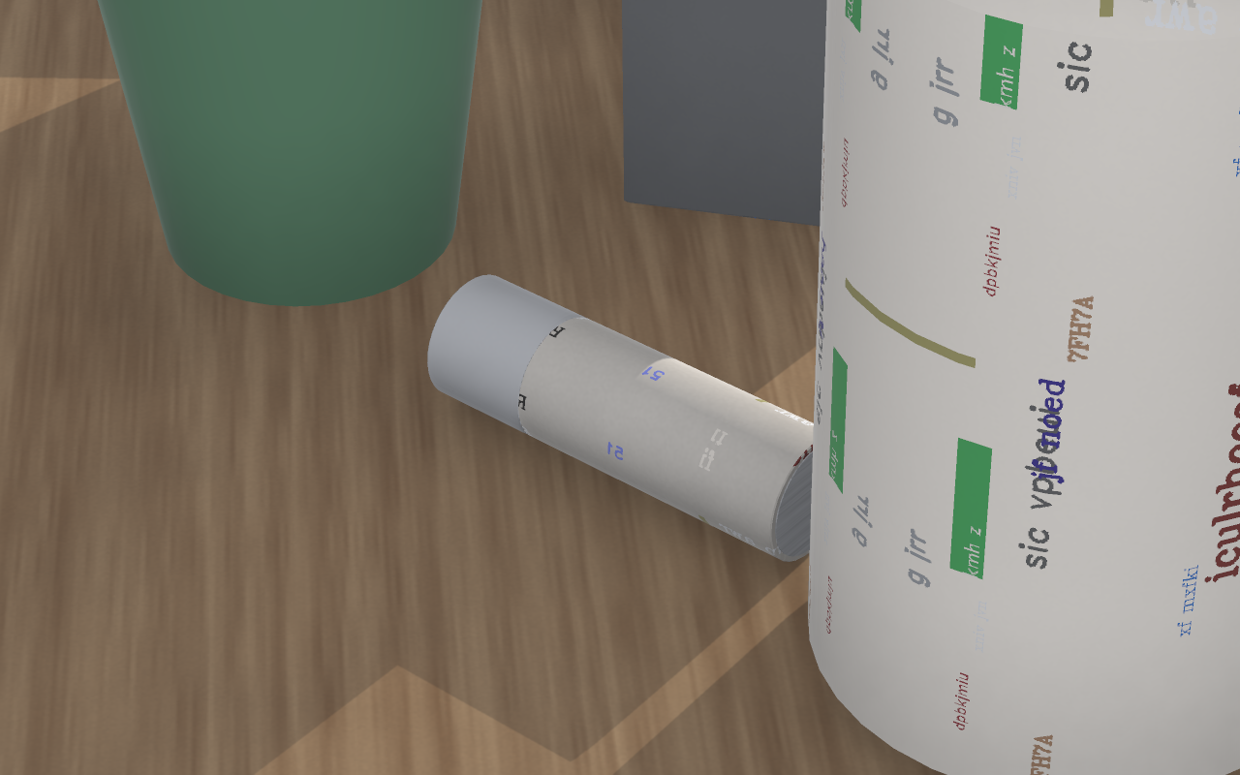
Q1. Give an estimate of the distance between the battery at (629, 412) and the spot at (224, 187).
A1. approximately 86 millimeters

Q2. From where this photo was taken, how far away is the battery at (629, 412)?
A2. approximately 496 millimeters

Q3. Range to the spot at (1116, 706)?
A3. approximately 432 millimeters

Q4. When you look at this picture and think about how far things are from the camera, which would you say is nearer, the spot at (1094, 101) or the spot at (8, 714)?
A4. the spot at (1094, 101)

